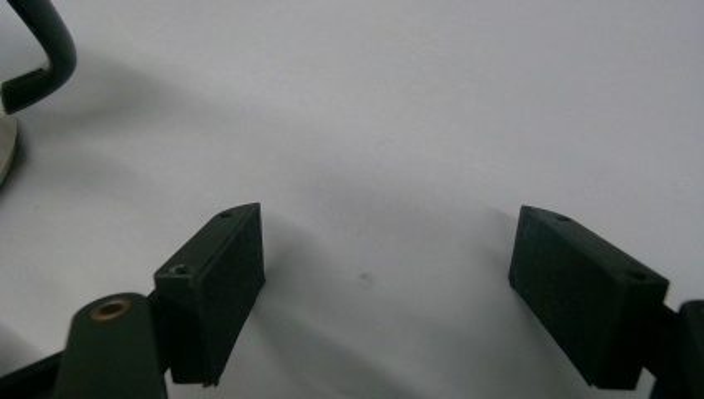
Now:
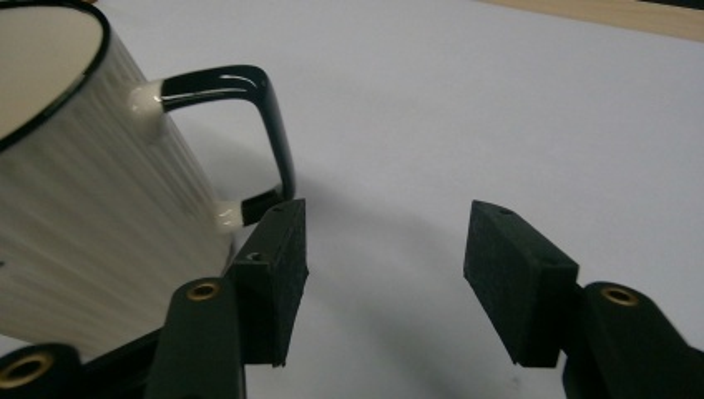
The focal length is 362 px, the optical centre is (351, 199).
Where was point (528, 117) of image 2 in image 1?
[411, 0]
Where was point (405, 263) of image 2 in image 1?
[249, 160]
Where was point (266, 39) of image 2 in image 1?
out of view
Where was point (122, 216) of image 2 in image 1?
out of view
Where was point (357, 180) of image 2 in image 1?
[201, 72]
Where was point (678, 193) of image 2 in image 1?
[559, 73]
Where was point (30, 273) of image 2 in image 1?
out of view
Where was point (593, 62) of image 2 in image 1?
out of view
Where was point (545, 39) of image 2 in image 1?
out of view
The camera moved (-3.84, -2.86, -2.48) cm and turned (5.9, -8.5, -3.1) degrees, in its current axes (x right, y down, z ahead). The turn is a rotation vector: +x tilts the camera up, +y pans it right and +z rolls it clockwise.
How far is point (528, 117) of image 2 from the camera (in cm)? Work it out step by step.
Match in image 1: (411, 0)
Lens distortion: small
With the camera's turn undone = (411, 0) rotated by (-5.9, 8.5, 3.1) degrees = (473, 45)
Shift in y = 45 − 117 = -72 px
Pixels from centre = 45 − 199 = -154 px
Depth = (focal length × move down − pixels from centre × move ahead) / shift = (362 × (-2.86) − (-154) × (-2.48)) / (-72) = (-1035.32 − 381.92) / (-72) = -1417.24 / (-72) = 19.7 cm
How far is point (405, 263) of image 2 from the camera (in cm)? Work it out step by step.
Match in image 1: (249, 160)
Lens distortion: small
With the camera's turn undone = (249, 160) rotated by (-5.9, 8.5, 3.1) degrees = (307, 194)
Shift in x = 307 − 405 = -98 px
Pixels from centre = 307 − 351 = -44 px
Depth = (focal length × move right − pixels from centre × move ahead) / shift = (362 × (-3.84) − (-44) × (-2.48)) / (-98) = (-1390.08 − 109.12) / (-98) = -1499.2 / (-98) = 15.3 cm
